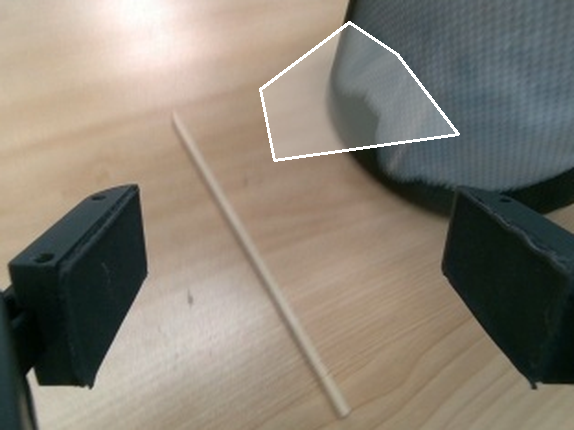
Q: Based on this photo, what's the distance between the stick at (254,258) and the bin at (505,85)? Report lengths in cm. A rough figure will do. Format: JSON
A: {"result_cm": 15}
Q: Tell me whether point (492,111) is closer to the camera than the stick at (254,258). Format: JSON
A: {"result": true}
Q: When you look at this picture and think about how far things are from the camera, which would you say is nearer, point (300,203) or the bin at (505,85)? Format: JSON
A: {"result": "bin at (505,85)"}
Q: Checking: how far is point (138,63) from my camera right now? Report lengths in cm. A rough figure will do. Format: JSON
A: {"result_cm": 28}
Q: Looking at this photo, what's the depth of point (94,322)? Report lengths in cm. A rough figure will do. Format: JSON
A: {"result_cm": 8}
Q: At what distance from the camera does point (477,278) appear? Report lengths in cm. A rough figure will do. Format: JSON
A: {"result_cm": 10}
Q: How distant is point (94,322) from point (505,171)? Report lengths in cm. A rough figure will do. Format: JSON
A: {"result_cm": 21}
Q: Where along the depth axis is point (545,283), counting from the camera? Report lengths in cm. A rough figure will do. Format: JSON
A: {"result_cm": 8}
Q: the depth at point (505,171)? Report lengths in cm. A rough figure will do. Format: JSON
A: {"result_cm": 22}
